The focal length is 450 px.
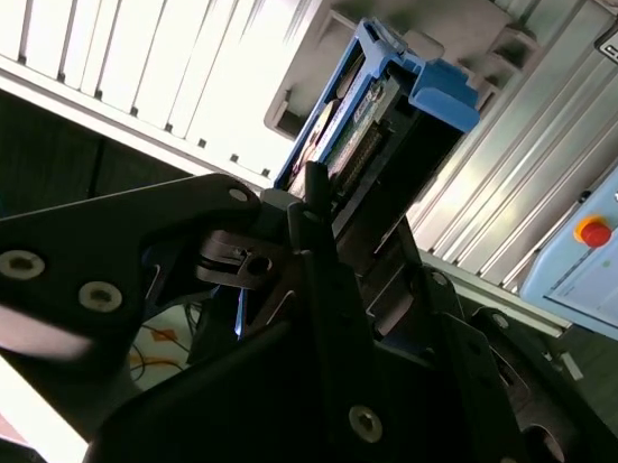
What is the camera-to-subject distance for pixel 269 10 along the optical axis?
0.441 m

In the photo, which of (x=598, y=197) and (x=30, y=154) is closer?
(x=598, y=197)

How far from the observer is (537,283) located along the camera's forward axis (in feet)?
1.801

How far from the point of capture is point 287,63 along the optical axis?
46.7cm

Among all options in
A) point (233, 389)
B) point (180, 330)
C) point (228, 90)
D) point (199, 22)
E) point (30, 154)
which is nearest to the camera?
point (233, 389)

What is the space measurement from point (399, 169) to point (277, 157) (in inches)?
15.76

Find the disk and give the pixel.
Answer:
(377, 116)

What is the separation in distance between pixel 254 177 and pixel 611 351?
1.941 meters

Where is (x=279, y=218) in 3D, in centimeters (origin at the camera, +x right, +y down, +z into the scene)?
(-0.8, -0.4, 11.9)

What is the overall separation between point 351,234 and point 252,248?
0.035 meters

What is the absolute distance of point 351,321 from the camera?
8.7cm

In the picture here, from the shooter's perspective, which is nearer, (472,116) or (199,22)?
(472,116)

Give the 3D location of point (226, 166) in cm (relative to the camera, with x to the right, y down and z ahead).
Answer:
(-9.7, -7.6, 52.6)

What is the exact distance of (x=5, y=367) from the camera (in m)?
0.067

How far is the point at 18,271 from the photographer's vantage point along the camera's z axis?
0.069 m

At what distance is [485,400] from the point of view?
0.082 metres

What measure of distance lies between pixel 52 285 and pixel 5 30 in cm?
51.6

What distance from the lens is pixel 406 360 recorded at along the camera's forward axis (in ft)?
0.299
